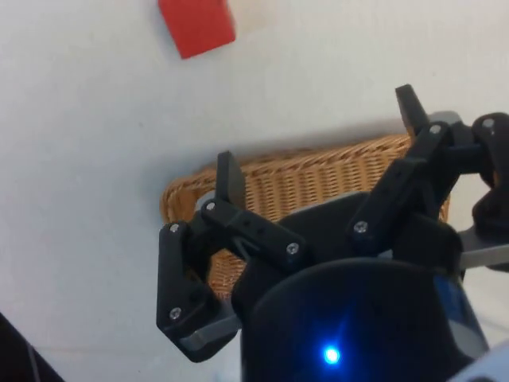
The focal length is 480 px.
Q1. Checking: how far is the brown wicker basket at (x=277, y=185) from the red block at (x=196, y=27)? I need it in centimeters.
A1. 21

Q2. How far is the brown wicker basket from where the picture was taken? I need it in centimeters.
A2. 55

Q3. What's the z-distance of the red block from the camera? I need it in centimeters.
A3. 39

